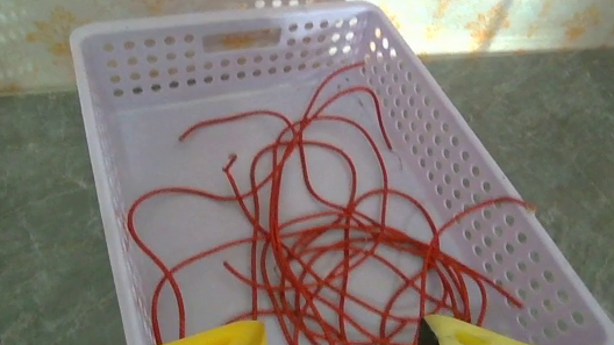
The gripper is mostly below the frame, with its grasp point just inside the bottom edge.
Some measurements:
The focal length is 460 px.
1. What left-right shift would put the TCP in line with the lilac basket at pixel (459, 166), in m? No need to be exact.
right: 0.09
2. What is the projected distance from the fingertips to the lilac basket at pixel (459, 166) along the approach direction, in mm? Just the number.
251
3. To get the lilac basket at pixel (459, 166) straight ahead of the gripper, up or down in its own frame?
down
